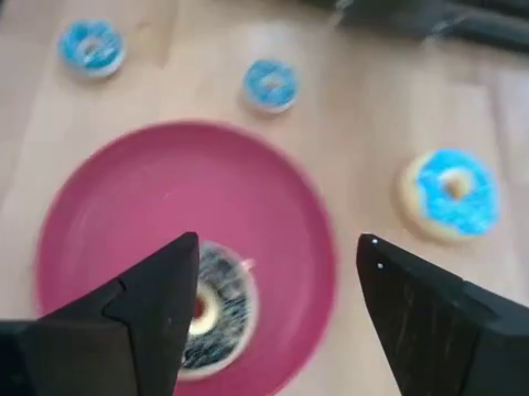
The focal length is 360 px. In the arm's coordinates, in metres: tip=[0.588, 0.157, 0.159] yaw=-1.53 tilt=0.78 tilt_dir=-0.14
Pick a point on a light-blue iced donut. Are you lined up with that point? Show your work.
Light-blue iced donut: at (92, 51)
Where the gripper would land, going straight down: (226, 304)
Error right in the image ~ -0.116 m
Error up in the image ~ 0.194 m
Image right, in the arm's axes = (cos(yaw), sin(yaw)) = (cos(-1.53), sin(-1.53)) = (0.041, -0.999)
Image up, in the arm's axes = (-sin(yaw), cos(yaw)) = (0.999, 0.041)
Move = error right * image right + error up * image up = -0.116 * (0.041, -0.999) + 0.194 * (0.999, 0.041) = (0.189, 0.124) m
Target = tip + move = (0.588, 0.157) + (0.189, 0.124) = (0.777, 0.281) m
Length of the move = sqrt(0.189**2 + 0.124**2) = 0.226 m
Lined up (within 0.02 m)? 0.226 >= 0.02, so no
